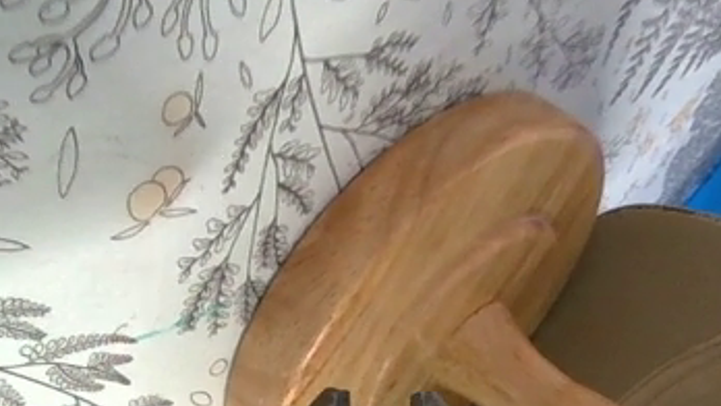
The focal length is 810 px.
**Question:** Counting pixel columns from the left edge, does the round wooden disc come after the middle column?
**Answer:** yes

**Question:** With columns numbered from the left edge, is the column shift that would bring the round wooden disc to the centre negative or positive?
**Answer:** negative

